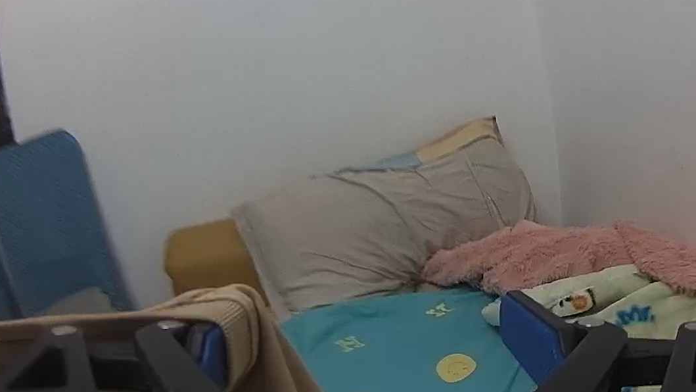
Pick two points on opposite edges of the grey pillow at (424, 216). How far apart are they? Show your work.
True span ≈ 70.1 cm
Edges: (252, 258), (530, 191)
Span in the image = √((530 - 252)² + (258 - 191)²) = 286 px
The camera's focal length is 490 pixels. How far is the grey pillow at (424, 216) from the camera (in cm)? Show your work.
Distance from the camera = focal length × true span / span in the image = 490 × 70.1 / 286 = 120.1 cm
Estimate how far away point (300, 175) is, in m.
1.247
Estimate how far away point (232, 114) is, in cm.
119.7
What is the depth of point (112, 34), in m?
1.112
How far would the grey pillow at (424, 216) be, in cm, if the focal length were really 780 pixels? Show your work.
Distance from the camera = focal length × true span / span in the image = 780 × 70.1 / 286 = 191.2 cm
